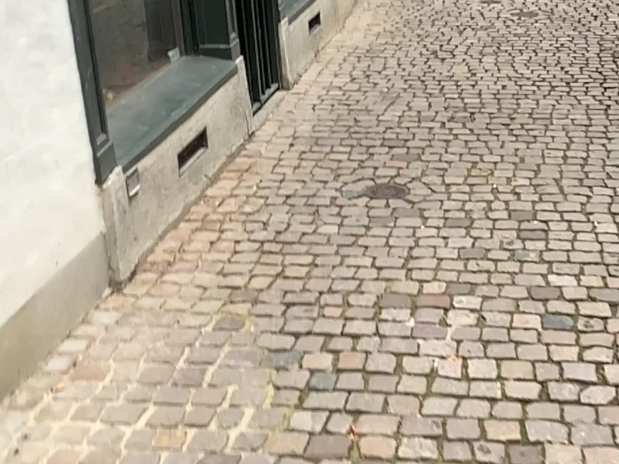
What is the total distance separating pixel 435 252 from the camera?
13.2ft

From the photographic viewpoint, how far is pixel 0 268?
305cm

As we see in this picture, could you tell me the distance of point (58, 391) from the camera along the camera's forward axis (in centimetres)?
320

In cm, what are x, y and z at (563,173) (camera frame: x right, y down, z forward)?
(109, -25, 480)

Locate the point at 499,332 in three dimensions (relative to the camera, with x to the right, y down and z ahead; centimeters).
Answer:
(57, 30, 339)

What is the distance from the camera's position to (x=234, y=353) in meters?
3.36

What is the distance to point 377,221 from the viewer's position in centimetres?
436

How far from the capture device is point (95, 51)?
380cm

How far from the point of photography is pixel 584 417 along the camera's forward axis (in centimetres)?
289

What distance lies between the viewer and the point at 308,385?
10.3ft

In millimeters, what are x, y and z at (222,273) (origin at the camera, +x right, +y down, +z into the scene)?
(-293, 142, 3931)

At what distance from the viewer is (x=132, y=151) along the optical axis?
13.3ft
